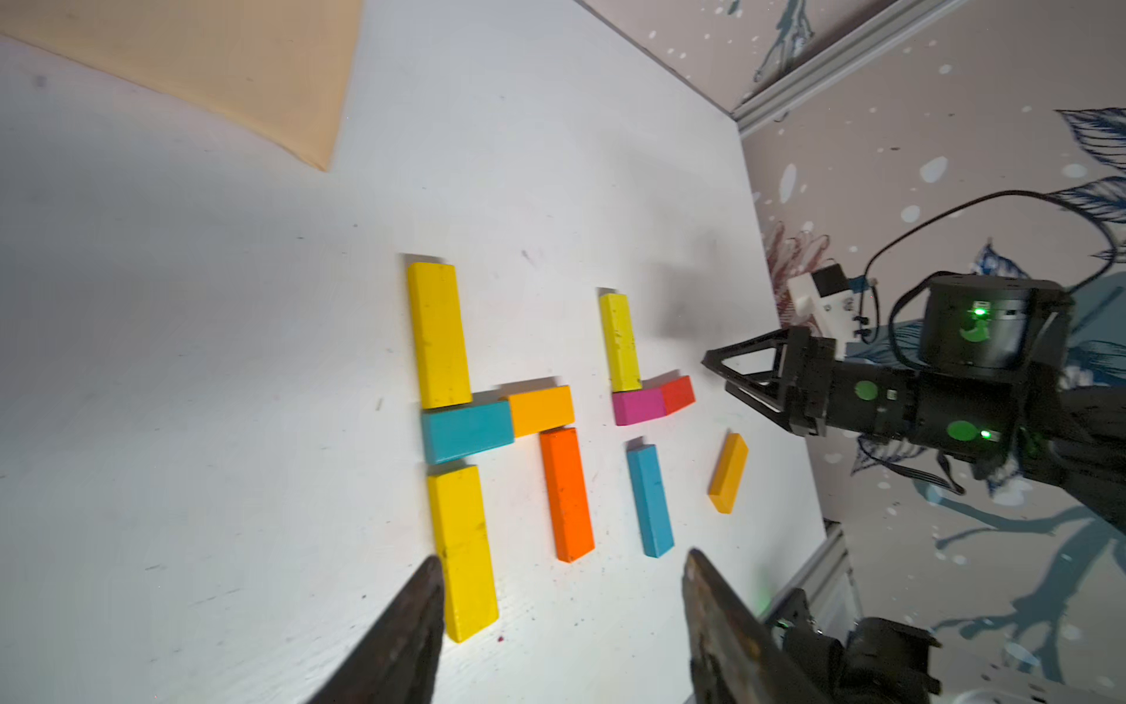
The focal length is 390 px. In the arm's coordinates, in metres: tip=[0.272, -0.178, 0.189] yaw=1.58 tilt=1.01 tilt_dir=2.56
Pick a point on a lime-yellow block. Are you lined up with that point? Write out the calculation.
Lime-yellow block: pixel (455, 487)
Spot straight below the gripper: (352, 520)
Offset right in the image ≈ 0.053 m
Offset up in the image ≈ 0.017 m
Image right, in the arm's axes = (cos(yaw), sin(yaw)) = (cos(1.58), sin(1.58)) = (-0.009, 1.000)
Image up, in the arm's axes = (-sin(yaw), cos(yaw)) = (-1.000, -0.009)
Move = offset right × image right + offset up × image up = 0.053 × (-0.009, 1.000) + 0.017 × (-1.000, -0.009) = (-0.017, 0.053) m
New position = tip + move = (0.272, -0.178) + (-0.017, 0.053) = (0.255, -0.125) m
Length of the move = √((-0.017)² + 0.053²) = 0.056 m
Lined up (within 0.02 m)? 0.056 ≥ 0.02, so no
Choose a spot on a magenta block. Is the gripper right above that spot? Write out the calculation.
Magenta block: pixel (639, 406)
Spot straight below the gripper: (352, 520)
Offset right in the image ≈ 0.237 m
Offset up in the image ≈ 0.084 m
Image right, in the arm's axes = (cos(yaw), sin(yaw)) = (cos(1.58), sin(1.58)) = (-0.009, 1.000)
Image up, in the arm's axes = (-sin(yaw), cos(yaw)) = (-1.000, -0.009)
Move = offset right × image right + offset up × image up = 0.237 × (-0.009, 1.000) + 0.084 × (-1.000, -0.009) = (-0.086, 0.236) m
New position = tip + move = (0.272, -0.178) + (-0.086, 0.236) = (0.186, 0.058) m
Length of the move = √((-0.086)² + 0.236²) = 0.251 m
Lined up (within 0.02 m)? 0.251 ≥ 0.02, so no
